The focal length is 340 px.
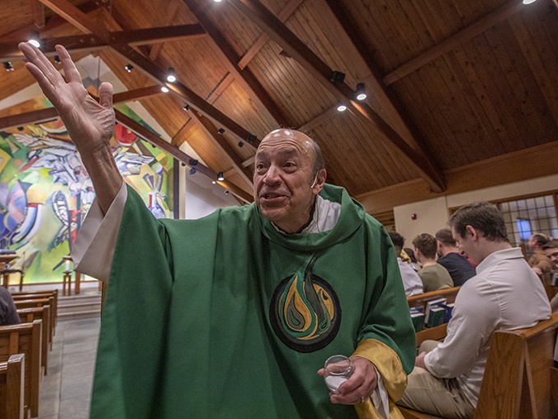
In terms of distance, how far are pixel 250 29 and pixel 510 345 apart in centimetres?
655

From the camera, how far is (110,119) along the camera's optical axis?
2.87ft

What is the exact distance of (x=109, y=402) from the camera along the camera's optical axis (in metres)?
0.73

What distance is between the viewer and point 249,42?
6.61m

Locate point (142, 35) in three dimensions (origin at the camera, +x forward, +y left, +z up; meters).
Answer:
(5.91, 2.39, 3.04)

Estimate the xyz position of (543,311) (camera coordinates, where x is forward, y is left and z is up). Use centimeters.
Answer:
(142, -109, -42)

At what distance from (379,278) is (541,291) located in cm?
88

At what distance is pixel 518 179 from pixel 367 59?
3253mm

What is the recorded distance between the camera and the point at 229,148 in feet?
30.4

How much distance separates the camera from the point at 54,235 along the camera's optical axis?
8.01 metres

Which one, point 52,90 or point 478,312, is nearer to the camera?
point 52,90

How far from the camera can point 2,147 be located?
782cm

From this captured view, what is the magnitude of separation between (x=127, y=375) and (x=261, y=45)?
6.61 m

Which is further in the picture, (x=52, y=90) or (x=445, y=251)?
(x=445, y=251)

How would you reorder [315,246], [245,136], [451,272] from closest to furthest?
1. [315,246]
2. [451,272]
3. [245,136]

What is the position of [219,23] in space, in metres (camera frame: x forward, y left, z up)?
(6.63, 1.17, 3.63)

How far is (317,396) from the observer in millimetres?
946

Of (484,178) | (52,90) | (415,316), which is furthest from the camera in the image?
(484,178)

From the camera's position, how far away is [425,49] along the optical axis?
523cm

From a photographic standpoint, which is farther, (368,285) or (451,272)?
(451,272)

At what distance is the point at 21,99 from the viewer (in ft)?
26.4

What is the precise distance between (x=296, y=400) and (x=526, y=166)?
251 inches

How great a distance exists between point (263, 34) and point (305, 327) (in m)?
6.26
